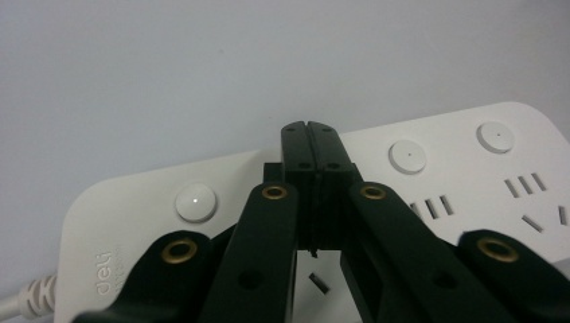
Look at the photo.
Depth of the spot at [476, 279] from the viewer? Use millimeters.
50

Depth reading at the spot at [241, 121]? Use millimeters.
162

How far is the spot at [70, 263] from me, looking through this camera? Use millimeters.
97

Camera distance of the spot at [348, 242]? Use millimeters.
77

